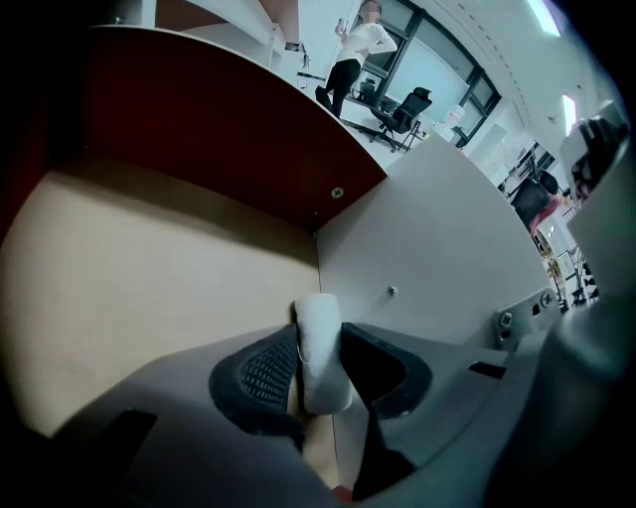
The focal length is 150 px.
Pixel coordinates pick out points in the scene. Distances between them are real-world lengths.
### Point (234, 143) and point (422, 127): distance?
approximately 313 centimetres

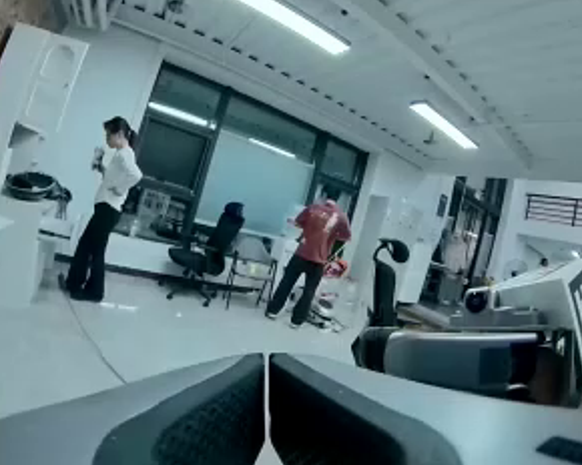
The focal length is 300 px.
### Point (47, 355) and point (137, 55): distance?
approximately 324 centimetres

